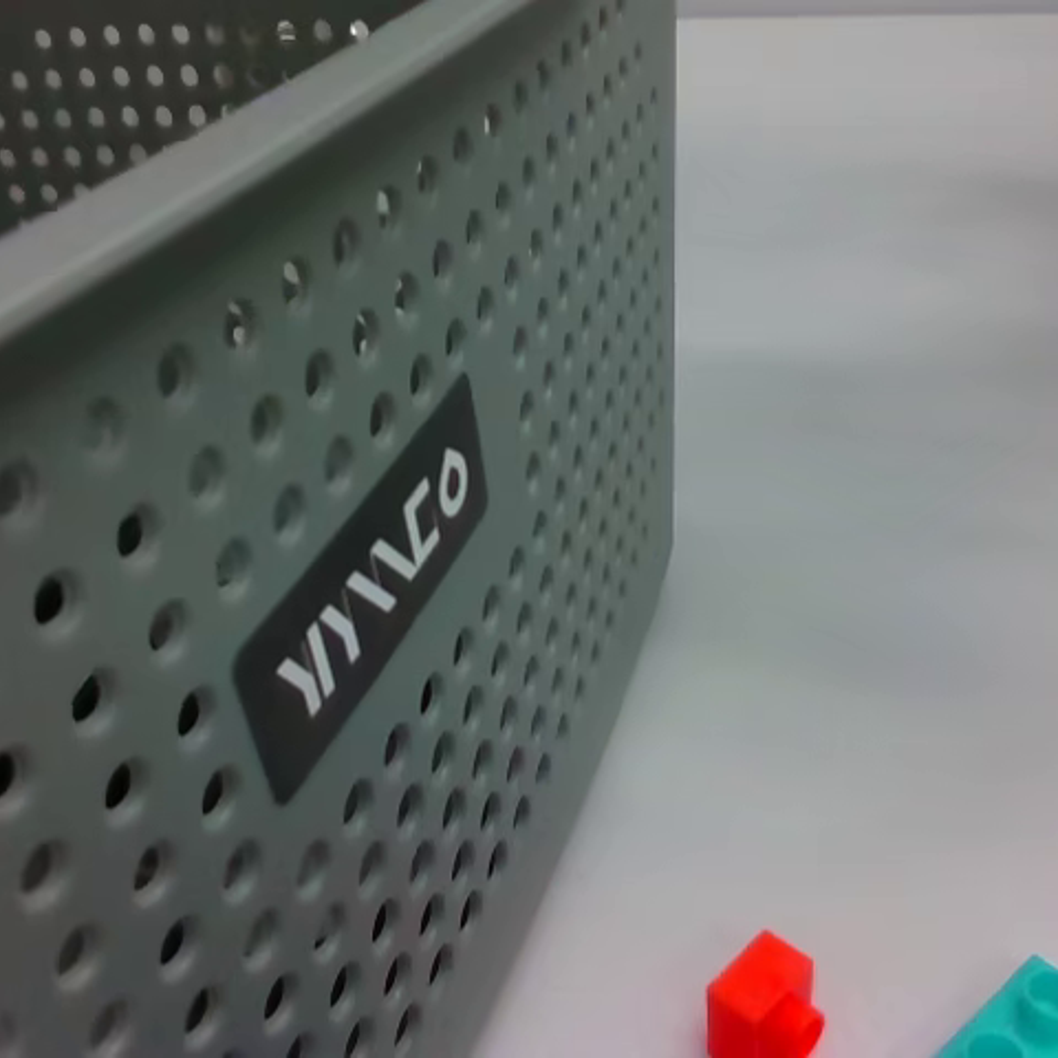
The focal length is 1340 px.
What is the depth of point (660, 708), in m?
0.288
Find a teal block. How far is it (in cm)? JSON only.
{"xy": [1041, 1015], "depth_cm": 20.5}
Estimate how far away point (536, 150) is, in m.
0.185
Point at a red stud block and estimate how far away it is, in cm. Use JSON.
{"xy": [761, 1015], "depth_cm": 20.6}
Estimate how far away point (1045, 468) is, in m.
0.350
